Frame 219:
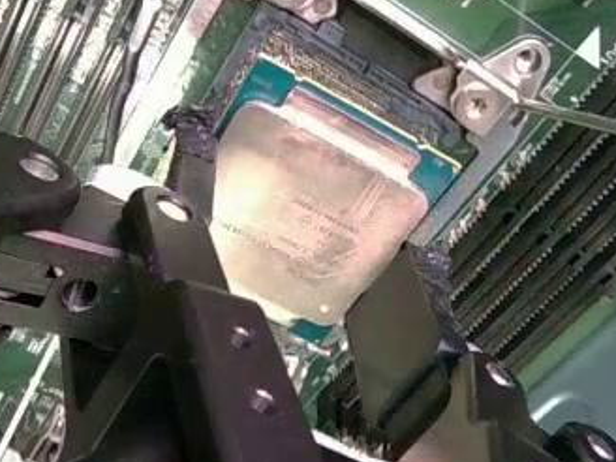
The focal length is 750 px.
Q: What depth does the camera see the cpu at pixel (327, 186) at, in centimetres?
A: The camera is 14.5 cm from the cpu at pixel (327, 186).
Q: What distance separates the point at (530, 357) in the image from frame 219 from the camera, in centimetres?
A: Around 20.0 cm.
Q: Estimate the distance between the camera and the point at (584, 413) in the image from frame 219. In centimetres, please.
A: Around 18.8 cm.
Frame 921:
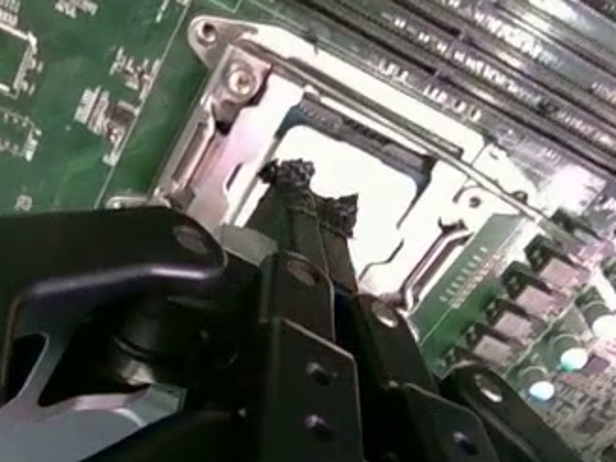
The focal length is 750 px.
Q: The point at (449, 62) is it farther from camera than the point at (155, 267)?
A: yep
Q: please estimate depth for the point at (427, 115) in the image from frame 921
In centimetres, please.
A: About 19.5 cm.
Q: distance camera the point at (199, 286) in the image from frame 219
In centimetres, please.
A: 9.0 cm or so.
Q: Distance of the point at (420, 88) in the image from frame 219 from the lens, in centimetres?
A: I'd say 16.3 cm.
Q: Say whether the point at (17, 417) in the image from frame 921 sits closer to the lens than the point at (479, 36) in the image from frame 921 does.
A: yep
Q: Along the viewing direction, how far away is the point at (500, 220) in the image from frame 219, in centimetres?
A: Maybe 18.0 cm.
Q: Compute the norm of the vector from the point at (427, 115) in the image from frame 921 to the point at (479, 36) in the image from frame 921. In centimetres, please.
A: They're about 2.3 cm apart.
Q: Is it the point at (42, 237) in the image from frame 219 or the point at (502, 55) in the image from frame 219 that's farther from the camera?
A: That's the point at (502, 55) in the image from frame 219.
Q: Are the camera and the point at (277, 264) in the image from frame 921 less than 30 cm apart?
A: yep
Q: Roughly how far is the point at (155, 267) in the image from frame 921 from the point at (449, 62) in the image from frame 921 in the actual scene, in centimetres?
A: That's roughly 11.0 cm.
